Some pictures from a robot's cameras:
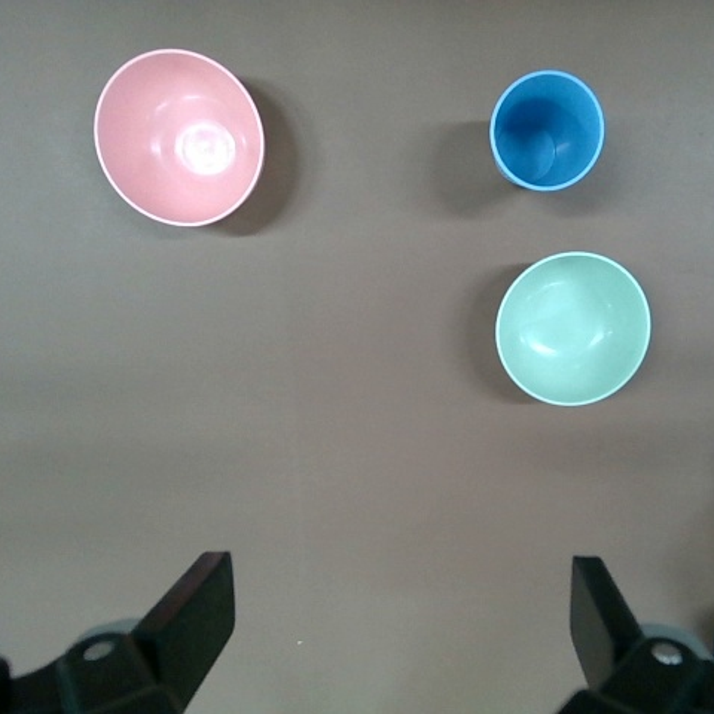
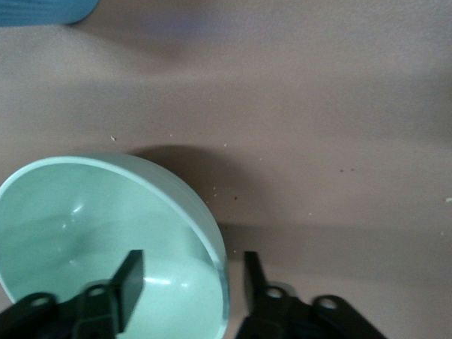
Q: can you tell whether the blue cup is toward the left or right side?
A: left
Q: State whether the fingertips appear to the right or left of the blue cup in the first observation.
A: left
